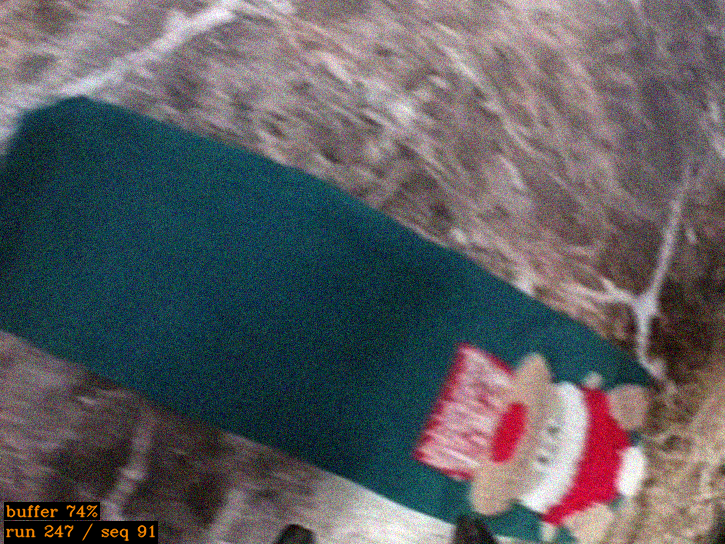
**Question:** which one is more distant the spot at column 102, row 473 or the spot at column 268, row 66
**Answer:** The spot at column 268, row 66.

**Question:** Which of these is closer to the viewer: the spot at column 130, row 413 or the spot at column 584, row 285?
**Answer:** The spot at column 130, row 413.

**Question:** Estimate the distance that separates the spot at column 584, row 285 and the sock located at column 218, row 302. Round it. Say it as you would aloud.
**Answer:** Fourteen centimetres.

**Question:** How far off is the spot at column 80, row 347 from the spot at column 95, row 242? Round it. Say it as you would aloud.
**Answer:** Three centimetres.

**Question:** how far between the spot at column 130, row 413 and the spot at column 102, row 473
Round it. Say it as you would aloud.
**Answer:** Two centimetres.

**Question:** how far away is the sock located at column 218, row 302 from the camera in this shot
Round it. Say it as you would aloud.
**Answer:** Fourteen centimetres.

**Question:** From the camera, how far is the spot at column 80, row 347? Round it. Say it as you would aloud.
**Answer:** Thirteen centimetres.

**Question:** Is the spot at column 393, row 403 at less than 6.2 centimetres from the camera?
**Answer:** Nope.

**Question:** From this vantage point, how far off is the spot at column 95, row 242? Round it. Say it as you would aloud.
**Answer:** Thirteen centimetres.

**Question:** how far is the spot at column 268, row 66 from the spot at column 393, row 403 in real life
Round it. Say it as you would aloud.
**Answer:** Thirteen centimetres.

